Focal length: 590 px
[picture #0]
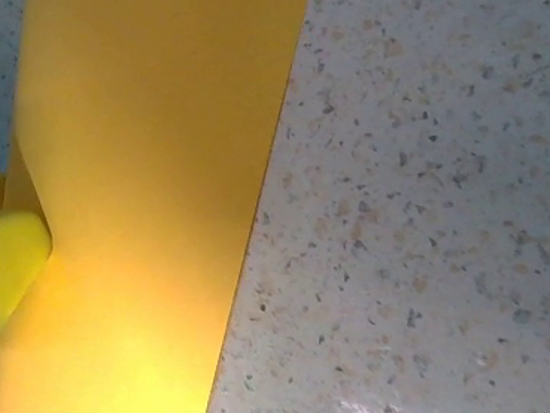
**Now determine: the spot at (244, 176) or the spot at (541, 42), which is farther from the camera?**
the spot at (244, 176)

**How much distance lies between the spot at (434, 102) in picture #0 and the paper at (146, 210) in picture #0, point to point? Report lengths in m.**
0.089 m

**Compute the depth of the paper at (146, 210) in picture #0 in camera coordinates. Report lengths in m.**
0.175 m

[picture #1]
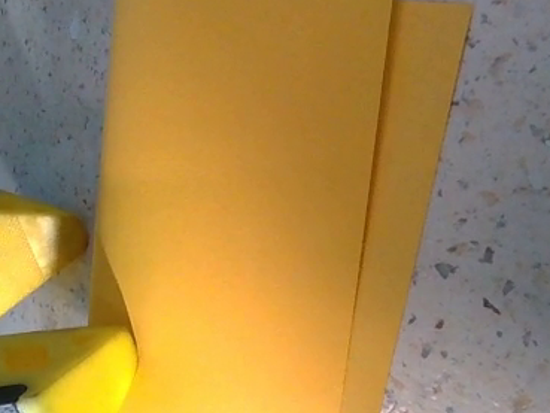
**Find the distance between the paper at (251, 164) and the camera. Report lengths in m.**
0.144 m

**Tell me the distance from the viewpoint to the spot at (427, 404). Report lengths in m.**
0.125 m

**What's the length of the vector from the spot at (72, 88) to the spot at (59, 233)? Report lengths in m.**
0.056 m

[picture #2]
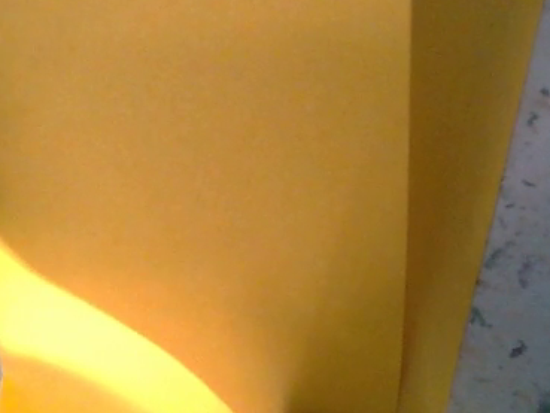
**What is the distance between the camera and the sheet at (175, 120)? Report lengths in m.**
0.092 m

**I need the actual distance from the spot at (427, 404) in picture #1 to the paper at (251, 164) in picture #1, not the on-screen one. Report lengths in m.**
0.069 m

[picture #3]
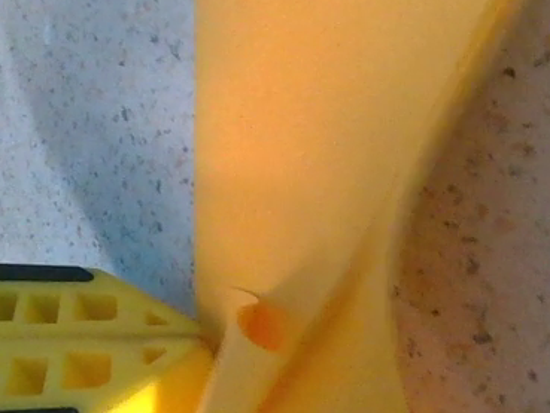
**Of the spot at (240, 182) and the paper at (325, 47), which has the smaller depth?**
the paper at (325, 47)

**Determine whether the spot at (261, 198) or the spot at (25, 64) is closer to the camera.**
the spot at (261, 198)

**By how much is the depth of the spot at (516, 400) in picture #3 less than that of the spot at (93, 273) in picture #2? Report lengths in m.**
0.024 m

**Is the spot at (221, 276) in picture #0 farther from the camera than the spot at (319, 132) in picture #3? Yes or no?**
yes

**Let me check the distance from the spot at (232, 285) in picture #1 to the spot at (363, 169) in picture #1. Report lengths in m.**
0.044 m

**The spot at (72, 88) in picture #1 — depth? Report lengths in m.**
0.225 m

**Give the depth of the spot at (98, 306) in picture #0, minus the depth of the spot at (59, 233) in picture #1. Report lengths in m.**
-0.036 m

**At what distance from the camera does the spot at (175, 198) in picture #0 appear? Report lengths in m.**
0.173 m

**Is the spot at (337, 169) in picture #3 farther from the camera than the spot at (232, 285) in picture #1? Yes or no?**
no

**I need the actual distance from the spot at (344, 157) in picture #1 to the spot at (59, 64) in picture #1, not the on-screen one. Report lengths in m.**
0.146 m

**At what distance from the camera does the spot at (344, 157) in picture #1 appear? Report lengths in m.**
0.134 m

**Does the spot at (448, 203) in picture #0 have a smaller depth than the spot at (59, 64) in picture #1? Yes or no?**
yes

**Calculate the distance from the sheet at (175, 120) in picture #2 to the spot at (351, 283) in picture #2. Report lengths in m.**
0.038 m

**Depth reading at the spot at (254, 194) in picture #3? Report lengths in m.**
0.137 m

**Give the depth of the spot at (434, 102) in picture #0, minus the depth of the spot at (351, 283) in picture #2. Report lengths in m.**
0.057 m

